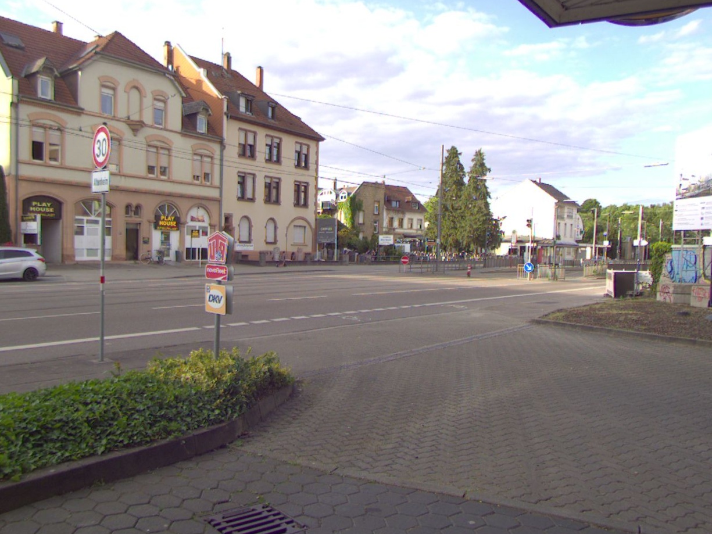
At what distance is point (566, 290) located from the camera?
26.5 meters

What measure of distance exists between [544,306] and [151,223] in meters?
29.2

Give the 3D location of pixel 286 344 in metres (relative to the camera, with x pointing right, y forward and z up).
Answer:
(-1.23, 10.02, -1.32)

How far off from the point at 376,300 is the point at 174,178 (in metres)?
26.6

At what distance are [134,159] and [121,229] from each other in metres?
4.61

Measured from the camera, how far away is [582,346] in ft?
34.2

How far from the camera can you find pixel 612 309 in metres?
14.3

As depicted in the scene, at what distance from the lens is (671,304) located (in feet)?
54.0

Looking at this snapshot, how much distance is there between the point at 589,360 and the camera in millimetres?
9105

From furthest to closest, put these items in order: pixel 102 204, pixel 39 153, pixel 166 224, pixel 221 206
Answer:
pixel 221 206, pixel 166 224, pixel 102 204, pixel 39 153

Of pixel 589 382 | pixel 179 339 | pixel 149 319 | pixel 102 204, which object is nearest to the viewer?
pixel 589 382

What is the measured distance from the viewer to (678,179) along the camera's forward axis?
795 inches

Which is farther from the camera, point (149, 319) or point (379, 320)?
point (379, 320)

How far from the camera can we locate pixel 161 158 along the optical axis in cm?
3942

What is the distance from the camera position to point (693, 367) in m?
8.38

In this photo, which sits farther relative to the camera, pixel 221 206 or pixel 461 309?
pixel 221 206

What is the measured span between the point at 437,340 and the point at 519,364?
2.63 metres

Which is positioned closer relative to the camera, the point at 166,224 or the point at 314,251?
the point at 166,224

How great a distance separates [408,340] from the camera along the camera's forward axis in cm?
1113

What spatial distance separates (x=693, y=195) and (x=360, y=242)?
151ft

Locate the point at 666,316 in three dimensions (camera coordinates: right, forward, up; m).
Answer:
(6.52, 12.96, -1.02)

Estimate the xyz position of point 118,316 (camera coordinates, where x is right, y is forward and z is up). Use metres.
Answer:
(-5.44, 12.58, -1.09)

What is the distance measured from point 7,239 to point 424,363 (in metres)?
28.3
